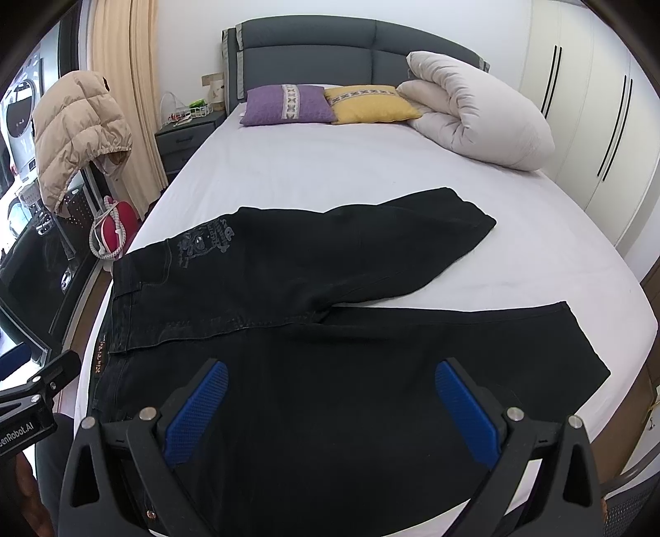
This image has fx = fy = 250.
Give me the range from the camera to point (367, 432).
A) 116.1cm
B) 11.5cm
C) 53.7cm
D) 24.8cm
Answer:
D)
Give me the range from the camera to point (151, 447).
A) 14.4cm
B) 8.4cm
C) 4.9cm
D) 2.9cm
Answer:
C)
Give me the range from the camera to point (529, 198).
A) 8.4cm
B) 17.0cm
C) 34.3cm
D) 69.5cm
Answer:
D)
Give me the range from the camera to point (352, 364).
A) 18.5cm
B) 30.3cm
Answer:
B)
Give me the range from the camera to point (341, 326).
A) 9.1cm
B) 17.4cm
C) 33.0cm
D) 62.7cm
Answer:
C)
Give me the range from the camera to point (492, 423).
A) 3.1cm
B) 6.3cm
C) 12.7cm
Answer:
B)
